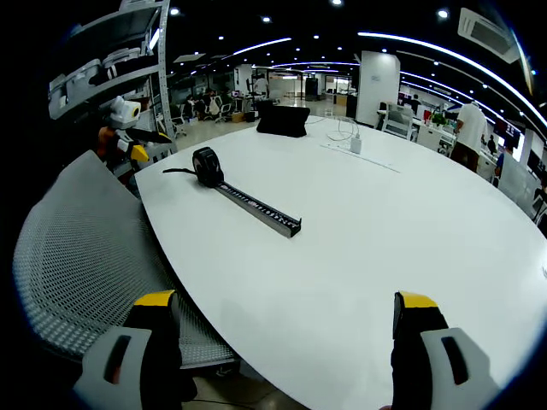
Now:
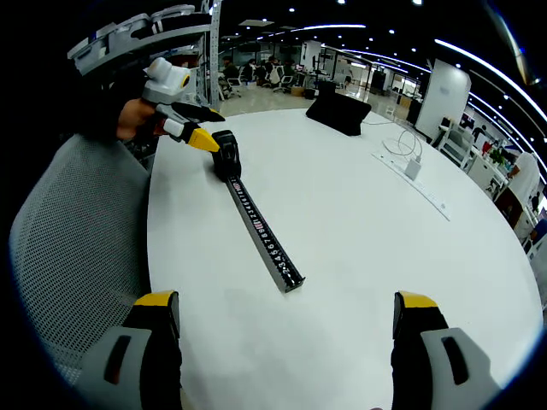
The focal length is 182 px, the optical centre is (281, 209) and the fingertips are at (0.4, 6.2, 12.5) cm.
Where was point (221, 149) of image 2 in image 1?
[206, 160]
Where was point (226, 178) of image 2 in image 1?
[214, 184]
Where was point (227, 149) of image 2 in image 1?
[211, 159]
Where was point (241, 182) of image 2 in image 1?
[226, 183]
